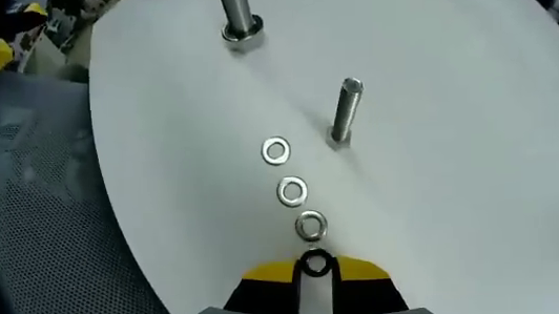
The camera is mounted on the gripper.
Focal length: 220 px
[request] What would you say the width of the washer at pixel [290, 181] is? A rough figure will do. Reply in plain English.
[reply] Probably around 19 mm.
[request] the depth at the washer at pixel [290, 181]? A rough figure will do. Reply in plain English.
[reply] Roughly 141 mm from the viewpoint.
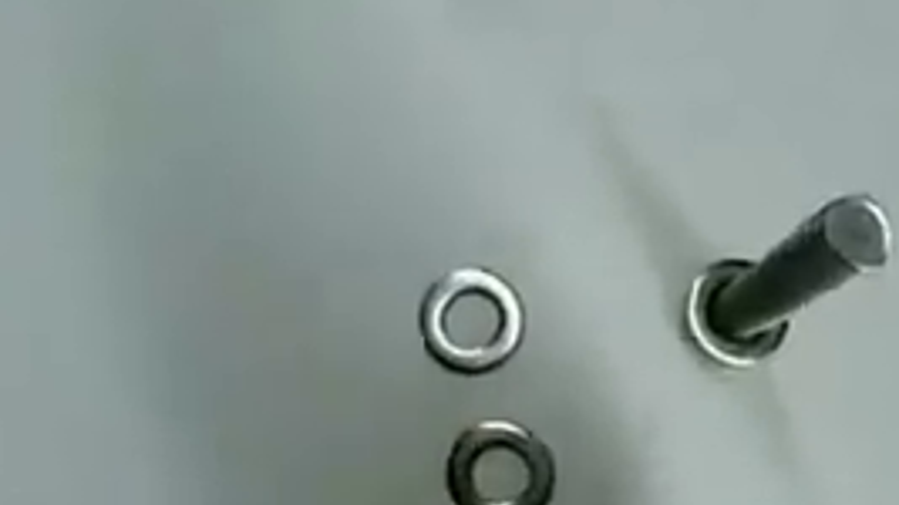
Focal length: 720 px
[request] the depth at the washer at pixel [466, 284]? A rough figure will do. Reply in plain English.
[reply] Roughly 134 mm from the viewpoint.
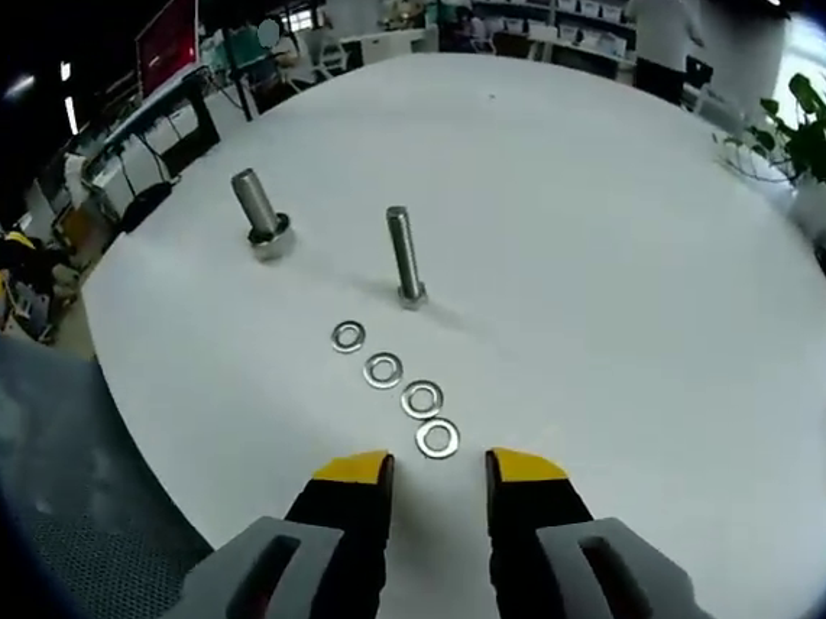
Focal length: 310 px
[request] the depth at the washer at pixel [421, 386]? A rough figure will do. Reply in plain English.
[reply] Roughly 143 mm from the viewpoint.
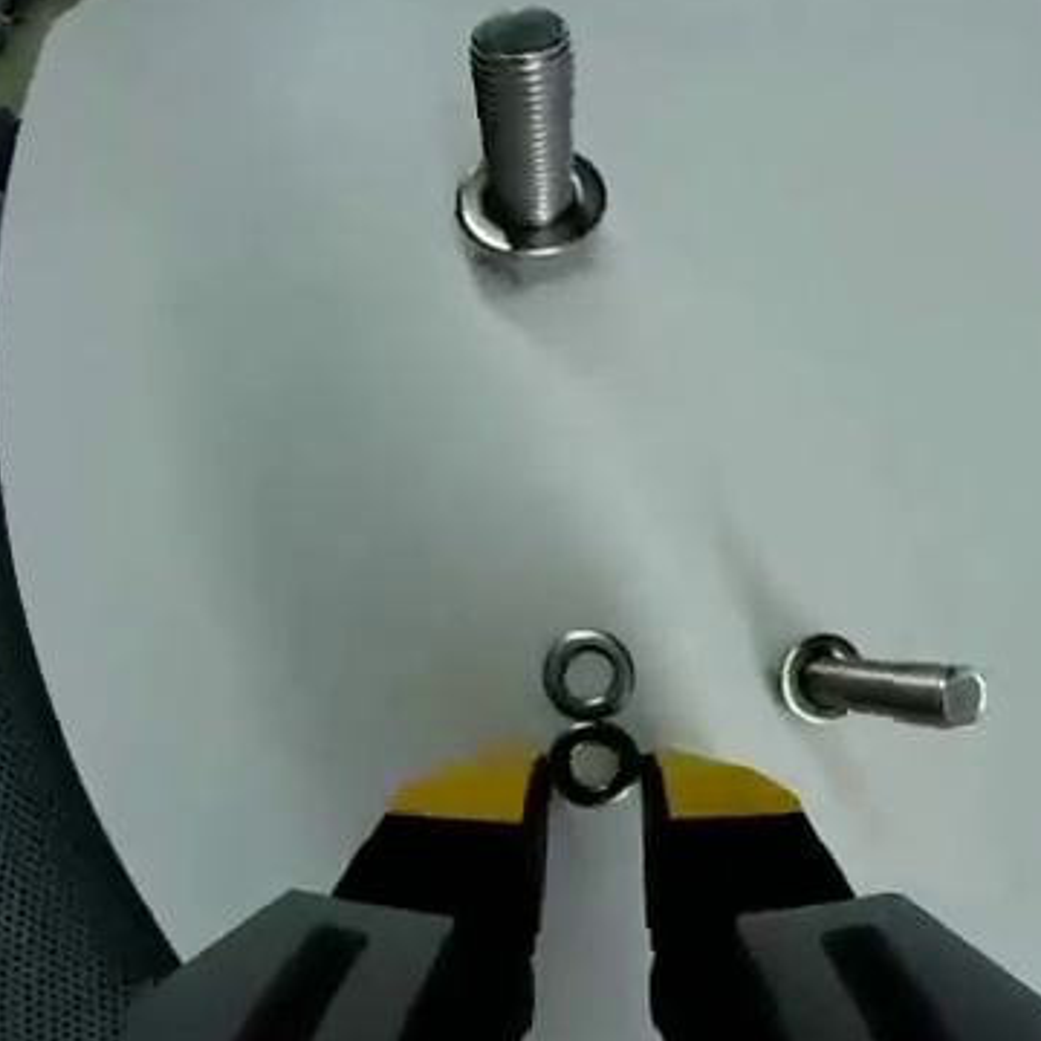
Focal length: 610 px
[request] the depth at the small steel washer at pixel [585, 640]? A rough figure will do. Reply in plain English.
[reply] Roughly 127 mm from the viewpoint.
